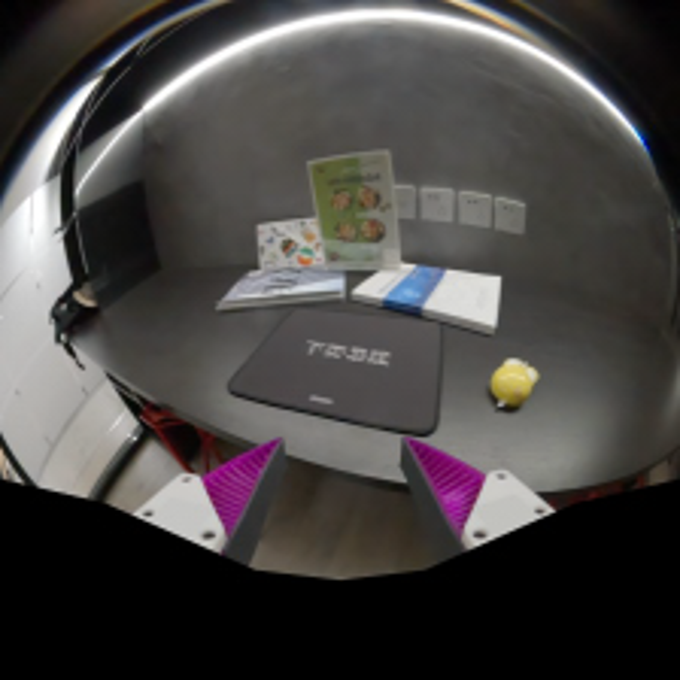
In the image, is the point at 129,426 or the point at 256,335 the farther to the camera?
the point at 129,426

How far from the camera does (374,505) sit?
3.497 feet

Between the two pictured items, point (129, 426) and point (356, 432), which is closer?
point (356, 432)

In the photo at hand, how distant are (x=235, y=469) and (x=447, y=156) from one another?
2.411 feet

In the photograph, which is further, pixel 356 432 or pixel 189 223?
pixel 189 223

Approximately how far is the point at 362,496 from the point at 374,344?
3.318ft

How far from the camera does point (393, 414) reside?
30.8 centimetres

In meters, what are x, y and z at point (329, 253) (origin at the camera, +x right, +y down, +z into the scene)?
(-0.030, -0.233, 0.696)

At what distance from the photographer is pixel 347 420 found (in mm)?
309

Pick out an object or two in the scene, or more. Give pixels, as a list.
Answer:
- blue band (411,292)

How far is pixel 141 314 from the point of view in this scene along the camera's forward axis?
63.3cm

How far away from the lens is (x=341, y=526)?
98.3 centimetres

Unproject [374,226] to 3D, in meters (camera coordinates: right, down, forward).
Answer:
(0.085, -0.279, 0.613)

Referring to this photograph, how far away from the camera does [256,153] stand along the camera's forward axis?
0.641 m

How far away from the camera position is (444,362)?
0.384 metres

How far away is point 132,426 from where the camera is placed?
1302mm

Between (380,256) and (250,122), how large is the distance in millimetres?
610

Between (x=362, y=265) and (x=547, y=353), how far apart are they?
496 mm
